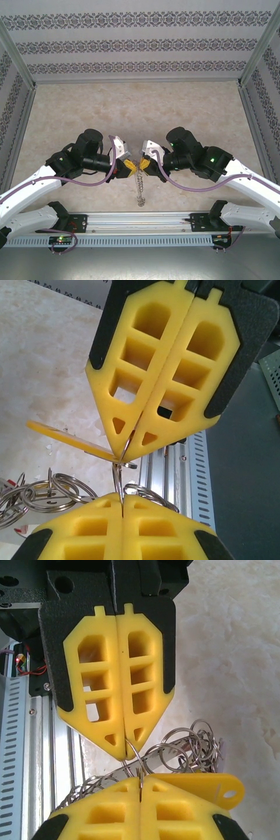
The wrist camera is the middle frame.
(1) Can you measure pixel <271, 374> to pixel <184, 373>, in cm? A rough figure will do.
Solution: 69 cm.
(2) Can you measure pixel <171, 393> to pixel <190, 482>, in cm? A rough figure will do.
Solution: 33 cm.
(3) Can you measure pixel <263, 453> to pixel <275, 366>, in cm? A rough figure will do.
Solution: 30 cm.
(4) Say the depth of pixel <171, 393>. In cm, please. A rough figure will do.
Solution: 8 cm.
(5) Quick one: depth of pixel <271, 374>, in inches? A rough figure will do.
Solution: 26 in.
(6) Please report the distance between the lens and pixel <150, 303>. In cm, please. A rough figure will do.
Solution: 7 cm.
